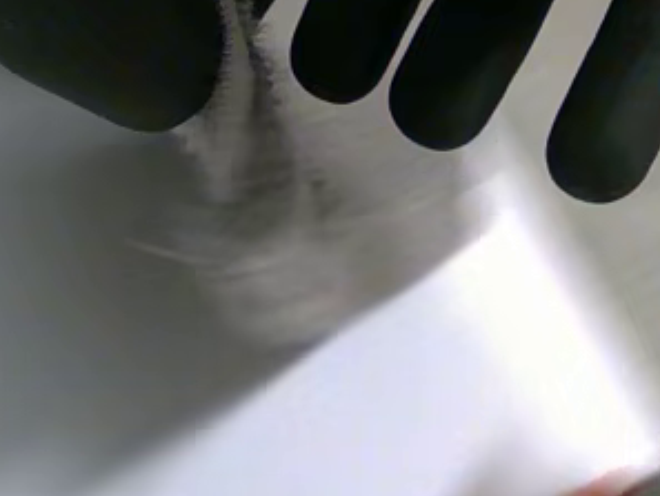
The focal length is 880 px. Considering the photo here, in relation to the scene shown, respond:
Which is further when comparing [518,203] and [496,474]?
[518,203]

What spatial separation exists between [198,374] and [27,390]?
0.060 meters

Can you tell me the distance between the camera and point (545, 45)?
55.6 centimetres

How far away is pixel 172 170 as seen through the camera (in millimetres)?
292

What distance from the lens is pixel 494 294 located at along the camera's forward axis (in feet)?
1.568

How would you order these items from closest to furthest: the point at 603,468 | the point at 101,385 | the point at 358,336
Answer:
the point at 101,385 → the point at 358,336 → the point at 603,468

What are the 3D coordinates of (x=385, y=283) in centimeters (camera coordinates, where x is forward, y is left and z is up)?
(38.0, -2.4, -1.5)

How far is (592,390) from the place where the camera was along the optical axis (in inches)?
20.97

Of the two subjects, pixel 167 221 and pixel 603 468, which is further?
pixel 603 468

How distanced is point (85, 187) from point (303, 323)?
0.098 meters

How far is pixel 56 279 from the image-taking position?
0.232 meters

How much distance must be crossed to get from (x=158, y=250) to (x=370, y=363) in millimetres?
107

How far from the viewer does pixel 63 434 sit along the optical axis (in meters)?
0.215

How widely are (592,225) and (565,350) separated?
0.320 ft

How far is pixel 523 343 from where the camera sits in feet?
1.562

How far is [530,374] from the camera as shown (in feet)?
1.521

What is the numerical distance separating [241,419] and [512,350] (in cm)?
22.6

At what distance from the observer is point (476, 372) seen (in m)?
0.412

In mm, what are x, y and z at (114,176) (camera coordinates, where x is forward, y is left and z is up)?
(266, 66, 22)

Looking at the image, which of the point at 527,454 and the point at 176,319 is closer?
the point at 176,319

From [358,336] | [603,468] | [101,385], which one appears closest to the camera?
[101,385]

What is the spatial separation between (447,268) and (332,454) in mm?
169

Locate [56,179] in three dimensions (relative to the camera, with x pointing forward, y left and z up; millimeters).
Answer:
(247, 77, 20)
